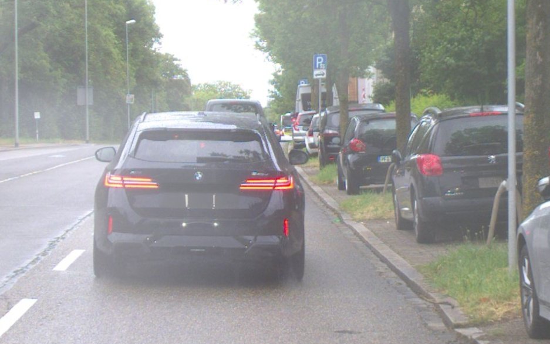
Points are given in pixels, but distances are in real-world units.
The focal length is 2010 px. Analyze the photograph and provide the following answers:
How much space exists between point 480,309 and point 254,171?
8.24 feet

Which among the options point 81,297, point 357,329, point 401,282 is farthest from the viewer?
point 401,282

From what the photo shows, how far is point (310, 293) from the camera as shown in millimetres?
16863

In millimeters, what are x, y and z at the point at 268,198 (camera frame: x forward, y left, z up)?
(16911, 55, -220)

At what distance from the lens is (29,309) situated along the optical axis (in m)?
15.2

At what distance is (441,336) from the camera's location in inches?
559

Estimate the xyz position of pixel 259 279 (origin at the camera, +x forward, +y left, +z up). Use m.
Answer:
(18.39, 0.15, -0.97)

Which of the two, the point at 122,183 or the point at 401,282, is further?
the point at 401,282

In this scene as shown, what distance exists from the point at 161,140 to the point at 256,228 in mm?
1100

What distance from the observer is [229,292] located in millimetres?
16883

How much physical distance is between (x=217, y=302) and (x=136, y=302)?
2.31ft

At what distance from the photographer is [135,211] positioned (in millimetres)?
16837

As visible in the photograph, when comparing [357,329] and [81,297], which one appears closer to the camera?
[357,329]

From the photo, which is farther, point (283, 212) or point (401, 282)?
point (401, 282)

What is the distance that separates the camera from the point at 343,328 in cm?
1446

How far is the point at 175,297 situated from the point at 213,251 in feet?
1.64

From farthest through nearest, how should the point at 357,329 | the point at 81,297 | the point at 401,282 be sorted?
the point at 401,282 > the point at 81,297 > the point at 357,329

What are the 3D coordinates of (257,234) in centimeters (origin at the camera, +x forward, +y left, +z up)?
(1687, 15, -52)

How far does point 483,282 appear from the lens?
1620 centimetres

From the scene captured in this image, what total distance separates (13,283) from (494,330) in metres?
4.66

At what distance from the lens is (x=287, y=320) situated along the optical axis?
14.8m

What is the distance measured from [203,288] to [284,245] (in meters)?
0.79

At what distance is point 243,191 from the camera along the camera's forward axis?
16.9 metres
